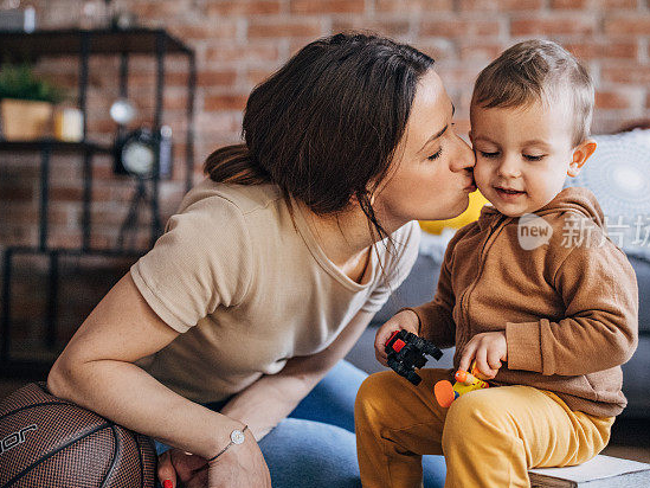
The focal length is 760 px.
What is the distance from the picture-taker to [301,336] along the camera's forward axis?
1246 mm

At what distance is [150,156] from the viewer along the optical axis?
9.14 ft

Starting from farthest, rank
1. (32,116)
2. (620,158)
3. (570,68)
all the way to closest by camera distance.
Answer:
(32,116) > (620,158) > (570,68)

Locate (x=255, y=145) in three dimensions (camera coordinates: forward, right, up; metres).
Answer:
(1.13, -0.10, 0.15)

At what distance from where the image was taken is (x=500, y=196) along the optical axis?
1.06m

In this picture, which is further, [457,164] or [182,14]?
[182,14]

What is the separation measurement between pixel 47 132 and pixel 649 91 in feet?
7.41

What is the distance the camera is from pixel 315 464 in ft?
4.12

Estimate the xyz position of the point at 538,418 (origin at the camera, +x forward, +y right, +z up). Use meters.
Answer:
(0.96, 0.27, -0.22)

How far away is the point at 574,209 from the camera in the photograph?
1050mm

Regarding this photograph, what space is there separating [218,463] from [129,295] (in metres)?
0.25

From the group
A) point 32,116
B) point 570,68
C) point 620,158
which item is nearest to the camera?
point 570,68

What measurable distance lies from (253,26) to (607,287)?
7.78 ft

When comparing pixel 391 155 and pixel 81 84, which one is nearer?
pixel 391 155

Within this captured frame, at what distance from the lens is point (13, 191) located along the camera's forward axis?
3.14 metres

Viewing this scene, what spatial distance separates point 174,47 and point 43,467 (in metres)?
2.19

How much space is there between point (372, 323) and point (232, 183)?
36.2 inches

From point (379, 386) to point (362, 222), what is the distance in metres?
0.25

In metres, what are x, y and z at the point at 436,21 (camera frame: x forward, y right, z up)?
(2.97, 0.44, 0.87)

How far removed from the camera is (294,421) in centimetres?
135

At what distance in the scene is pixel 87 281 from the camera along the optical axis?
10.1 ft

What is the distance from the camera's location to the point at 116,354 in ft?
3.29

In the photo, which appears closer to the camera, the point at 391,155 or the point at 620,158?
the point at 391,155
